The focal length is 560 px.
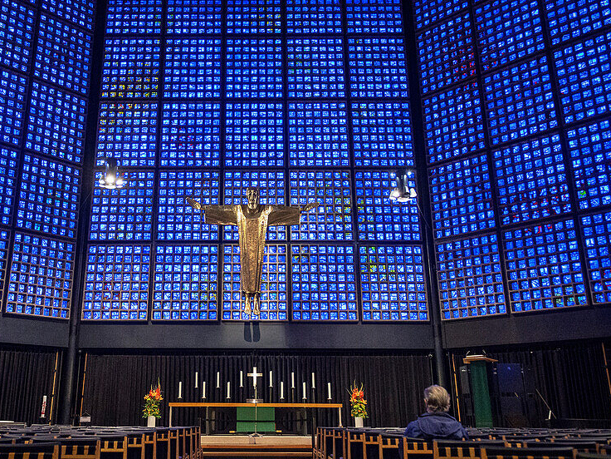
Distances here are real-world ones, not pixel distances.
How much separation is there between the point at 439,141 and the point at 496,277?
14.7 ft

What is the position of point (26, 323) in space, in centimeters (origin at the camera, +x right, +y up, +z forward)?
(-760, -258, 1469)

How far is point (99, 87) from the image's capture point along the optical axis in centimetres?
1755

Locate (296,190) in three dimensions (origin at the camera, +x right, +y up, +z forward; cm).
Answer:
(-29, 123, 1732)

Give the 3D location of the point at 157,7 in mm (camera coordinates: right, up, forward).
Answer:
(-5158, 7739, 18713)

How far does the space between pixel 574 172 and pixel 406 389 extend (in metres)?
7.46

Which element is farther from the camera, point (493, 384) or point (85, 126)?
point (85, 126)

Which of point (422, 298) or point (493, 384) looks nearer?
point (493, 384)

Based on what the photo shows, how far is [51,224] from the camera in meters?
15.6

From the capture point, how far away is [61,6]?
17.1 metres

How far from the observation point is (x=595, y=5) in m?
15.6

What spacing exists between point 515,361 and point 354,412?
477cm

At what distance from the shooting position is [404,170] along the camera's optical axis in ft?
57.2

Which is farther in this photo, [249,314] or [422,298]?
[422,298]

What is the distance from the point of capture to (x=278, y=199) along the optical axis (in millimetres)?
17157

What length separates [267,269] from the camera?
1680cm

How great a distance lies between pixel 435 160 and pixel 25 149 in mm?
12246

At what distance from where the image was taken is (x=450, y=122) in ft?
57.3

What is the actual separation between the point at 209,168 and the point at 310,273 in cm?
453

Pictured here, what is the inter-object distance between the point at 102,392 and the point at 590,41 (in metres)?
16.6

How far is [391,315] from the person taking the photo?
16.7 meters
